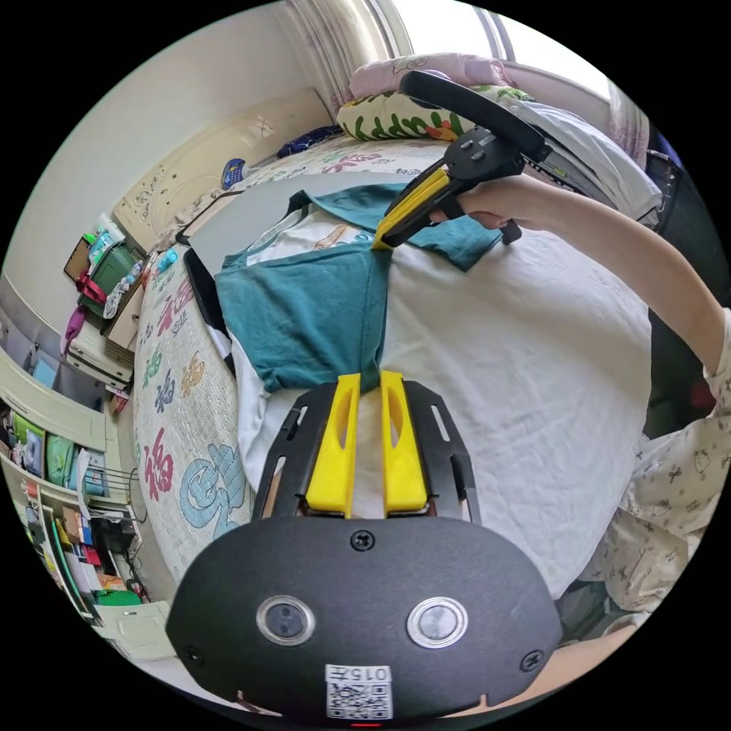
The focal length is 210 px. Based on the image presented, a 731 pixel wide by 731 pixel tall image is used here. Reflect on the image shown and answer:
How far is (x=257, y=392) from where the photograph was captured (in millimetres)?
361

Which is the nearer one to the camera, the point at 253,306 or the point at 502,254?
the point at 502,254

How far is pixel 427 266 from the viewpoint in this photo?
388mm

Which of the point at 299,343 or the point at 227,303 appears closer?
the point at 299,343

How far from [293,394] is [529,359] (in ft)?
1.280

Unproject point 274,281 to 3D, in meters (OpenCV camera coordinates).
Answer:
(-0.231, -0.225, 0.473)

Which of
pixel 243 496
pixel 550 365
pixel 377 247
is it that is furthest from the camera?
pixel 377 247

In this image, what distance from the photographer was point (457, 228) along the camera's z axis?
41.3 cm

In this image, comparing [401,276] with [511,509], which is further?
[401,276]

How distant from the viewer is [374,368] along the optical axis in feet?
1.067

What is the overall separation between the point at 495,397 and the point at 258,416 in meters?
0.384

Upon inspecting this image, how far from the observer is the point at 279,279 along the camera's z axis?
1.563 feet

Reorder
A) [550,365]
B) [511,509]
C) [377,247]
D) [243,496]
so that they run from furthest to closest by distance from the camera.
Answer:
[377,247]
[243,496]
[550,365]
[511,509]

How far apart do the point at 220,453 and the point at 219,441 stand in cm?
2.6

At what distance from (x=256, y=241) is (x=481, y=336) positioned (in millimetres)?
735

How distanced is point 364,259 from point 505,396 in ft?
1.255

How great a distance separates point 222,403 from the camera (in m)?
0.403

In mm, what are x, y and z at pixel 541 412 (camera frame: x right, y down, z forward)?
(254, 58, 247)

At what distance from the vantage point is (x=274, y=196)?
0.881 m

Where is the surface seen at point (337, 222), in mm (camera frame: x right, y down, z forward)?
(-87, -437, 534)

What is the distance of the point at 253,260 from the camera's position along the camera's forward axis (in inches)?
22.13

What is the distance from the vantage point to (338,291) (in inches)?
16.14

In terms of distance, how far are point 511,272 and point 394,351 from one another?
298 millimetres
